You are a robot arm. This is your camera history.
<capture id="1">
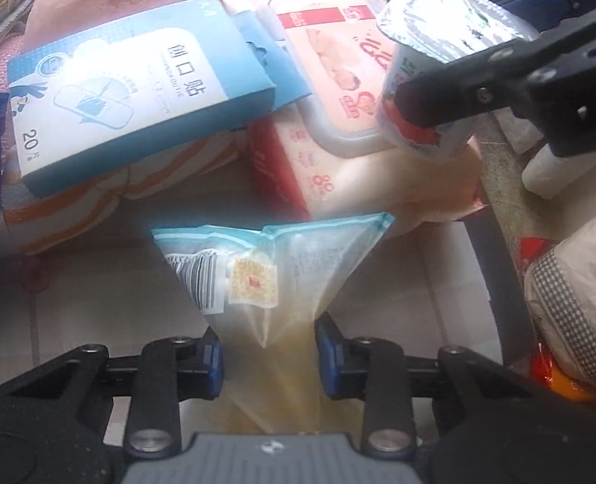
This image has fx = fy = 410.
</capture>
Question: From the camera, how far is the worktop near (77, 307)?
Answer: 239 millimetres

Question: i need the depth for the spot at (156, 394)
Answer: 74 millimetres

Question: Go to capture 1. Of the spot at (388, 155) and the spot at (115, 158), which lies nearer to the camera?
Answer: The spot at (115, 158)

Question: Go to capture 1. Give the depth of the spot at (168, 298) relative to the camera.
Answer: 254 millimetres

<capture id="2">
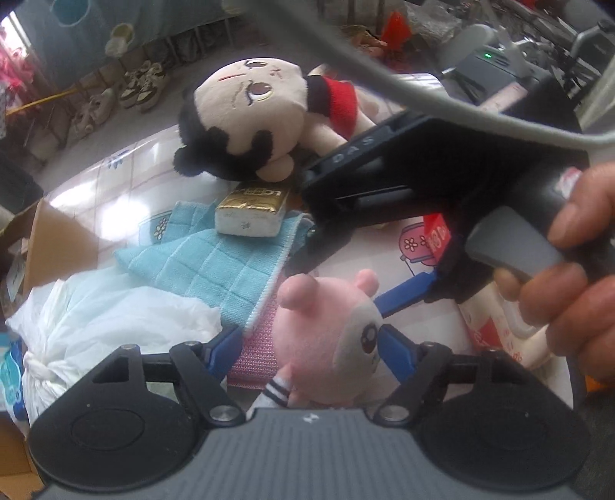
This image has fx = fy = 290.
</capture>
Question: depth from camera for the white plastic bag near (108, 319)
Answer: 131 millimetres

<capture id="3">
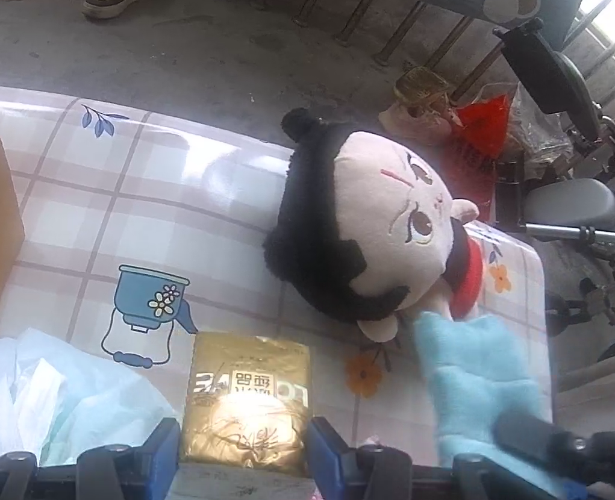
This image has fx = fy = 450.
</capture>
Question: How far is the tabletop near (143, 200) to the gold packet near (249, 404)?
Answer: 243 millimetres

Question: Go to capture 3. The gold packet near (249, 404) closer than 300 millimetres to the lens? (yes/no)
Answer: Yes

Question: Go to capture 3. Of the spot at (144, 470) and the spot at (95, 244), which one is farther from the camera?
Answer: The spot at (95, 244)

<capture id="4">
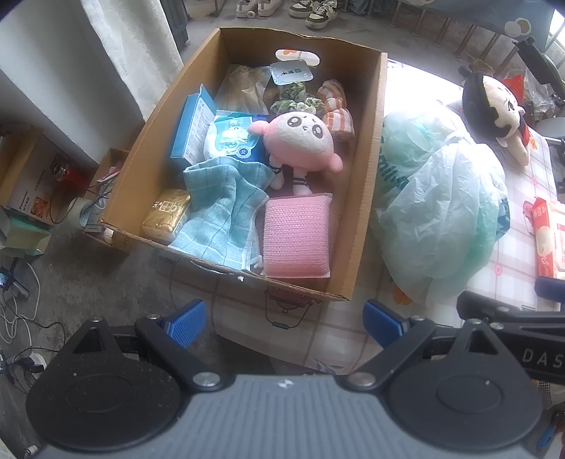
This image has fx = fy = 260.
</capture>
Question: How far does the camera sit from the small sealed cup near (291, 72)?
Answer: 356 millimetres

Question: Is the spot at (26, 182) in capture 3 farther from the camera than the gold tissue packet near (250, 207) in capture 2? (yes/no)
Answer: Yes

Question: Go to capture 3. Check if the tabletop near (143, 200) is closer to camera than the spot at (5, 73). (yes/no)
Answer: Yes

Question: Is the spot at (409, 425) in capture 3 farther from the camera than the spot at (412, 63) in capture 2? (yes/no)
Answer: No

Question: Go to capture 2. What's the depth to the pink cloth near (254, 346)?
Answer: 206 millimetres

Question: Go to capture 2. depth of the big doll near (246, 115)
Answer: 218 millimetres

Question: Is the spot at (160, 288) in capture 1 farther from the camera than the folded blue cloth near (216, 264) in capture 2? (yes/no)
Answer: Yes

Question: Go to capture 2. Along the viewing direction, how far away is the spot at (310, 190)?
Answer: 134 millimetres

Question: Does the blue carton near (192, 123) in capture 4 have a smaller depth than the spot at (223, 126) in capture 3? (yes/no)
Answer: Yes

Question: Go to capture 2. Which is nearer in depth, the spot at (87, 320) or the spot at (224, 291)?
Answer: The spot at (87, 320)

